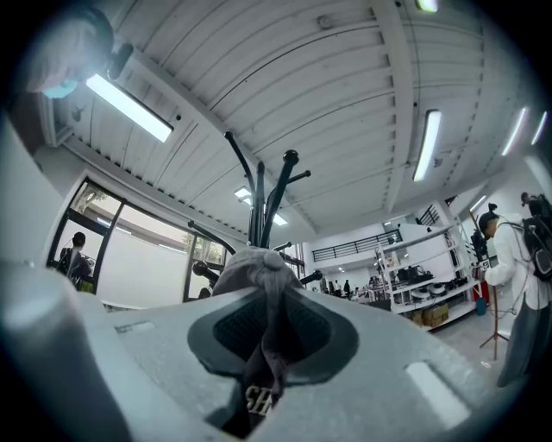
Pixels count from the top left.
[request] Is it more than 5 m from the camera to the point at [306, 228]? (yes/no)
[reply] No.
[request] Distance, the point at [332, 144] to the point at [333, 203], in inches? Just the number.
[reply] 51.1
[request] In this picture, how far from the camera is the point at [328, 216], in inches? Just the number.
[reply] 115.5
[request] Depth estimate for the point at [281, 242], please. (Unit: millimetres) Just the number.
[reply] 3844
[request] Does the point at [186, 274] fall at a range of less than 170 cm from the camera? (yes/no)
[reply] No.
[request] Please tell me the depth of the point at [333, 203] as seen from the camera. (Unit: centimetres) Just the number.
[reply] 249.9
